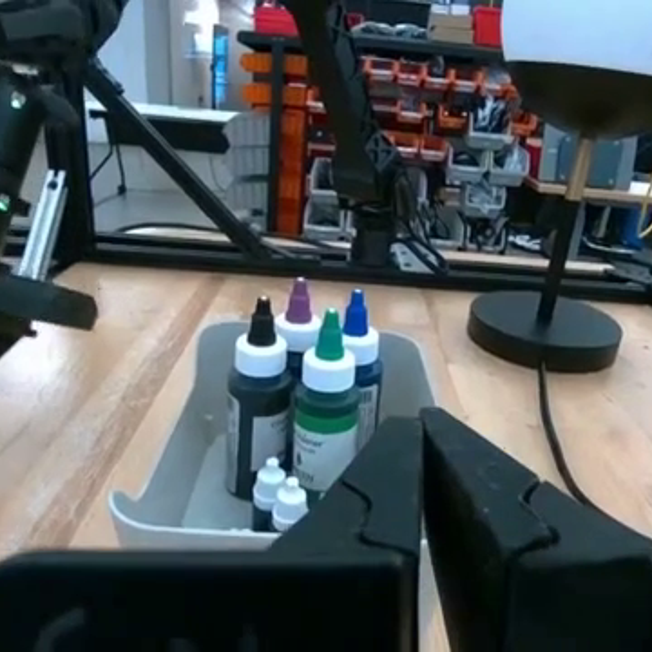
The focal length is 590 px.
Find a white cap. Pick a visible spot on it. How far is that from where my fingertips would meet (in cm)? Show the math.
Where the fingertips would meet: pixel (421, 429), depth ≈ 10.9 cm
White cap: pixel (272, 477), depth ≈ 30.0 cm
Ahead = object depth − fingertip depth = 30.0 − 10.9 = 19.1 cm
Right of the fingertips ≈ -5.7 cm
Down from the fingertips ≈ 5.7 cm
Total distance = √(ahead² + right² + down²) = √(19.1² + (-5.7)² + 5.7²) = 20.7 cm
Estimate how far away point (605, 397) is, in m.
0.51
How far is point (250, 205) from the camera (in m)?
2.79
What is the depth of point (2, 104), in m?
0.32
